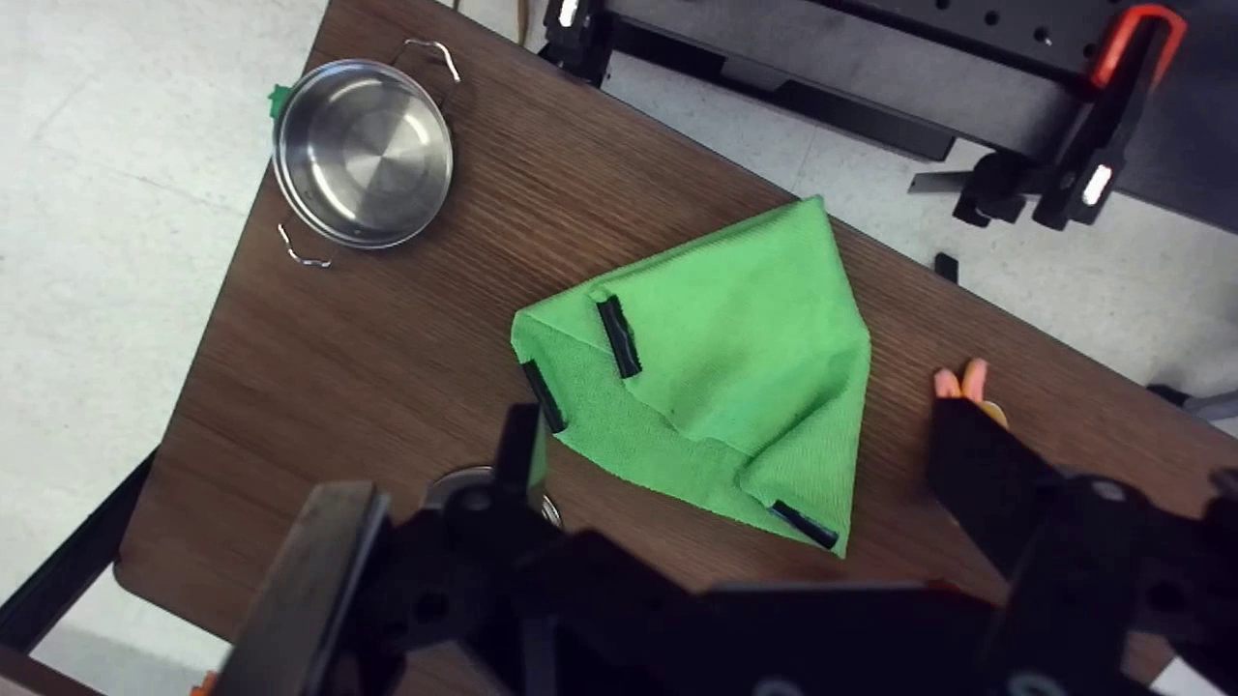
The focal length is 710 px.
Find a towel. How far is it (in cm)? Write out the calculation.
Pixel: (693, 356)
Endpoints: (659, 254), (765, 529)
Size in pixels = √((765 − 659)² + (529 − 254)²) = 295 px
Physical size ≈ 17.8 cm
Depth = focal length × physical size ÷ size in pixels = 710 × 17.8 ÷ 295 = 42.8 cm
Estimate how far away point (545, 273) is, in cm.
41.6
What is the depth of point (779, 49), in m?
0.378
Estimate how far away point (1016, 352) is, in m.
0.399
